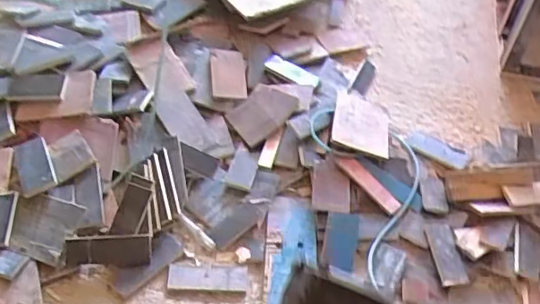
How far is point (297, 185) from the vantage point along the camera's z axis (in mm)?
1518

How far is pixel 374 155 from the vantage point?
61.56 inches

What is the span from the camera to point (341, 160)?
1.541 meters

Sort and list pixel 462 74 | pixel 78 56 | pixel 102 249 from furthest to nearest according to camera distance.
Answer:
pixel 462 74, pixel 78 56, pixel 102 249

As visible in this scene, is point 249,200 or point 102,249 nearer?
point 102,249

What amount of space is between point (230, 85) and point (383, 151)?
47.3 cm

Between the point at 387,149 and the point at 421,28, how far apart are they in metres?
0.591

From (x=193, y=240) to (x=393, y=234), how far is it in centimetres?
49.7

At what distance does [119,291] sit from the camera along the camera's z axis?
134.5cm

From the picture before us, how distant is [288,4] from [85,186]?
2.719 ft

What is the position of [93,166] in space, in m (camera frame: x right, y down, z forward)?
(-0.438, 0.037, 1.435)

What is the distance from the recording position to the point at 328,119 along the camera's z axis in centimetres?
159.4

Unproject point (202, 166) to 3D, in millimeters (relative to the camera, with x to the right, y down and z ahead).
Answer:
(-175, 38, 1500)

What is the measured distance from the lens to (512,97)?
187.4cm

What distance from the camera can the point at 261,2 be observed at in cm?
173.2

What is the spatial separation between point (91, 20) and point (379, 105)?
895 mm

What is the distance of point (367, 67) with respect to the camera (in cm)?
184.0

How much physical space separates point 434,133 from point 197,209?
755 mm

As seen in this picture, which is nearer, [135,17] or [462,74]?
[135,17]

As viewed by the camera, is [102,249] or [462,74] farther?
[462,74]

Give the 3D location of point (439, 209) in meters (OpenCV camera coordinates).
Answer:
(0.441, 0.150, 1.504)

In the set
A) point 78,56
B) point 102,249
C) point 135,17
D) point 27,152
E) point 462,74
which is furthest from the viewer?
point 462,74

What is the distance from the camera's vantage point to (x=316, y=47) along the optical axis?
5.804 feet
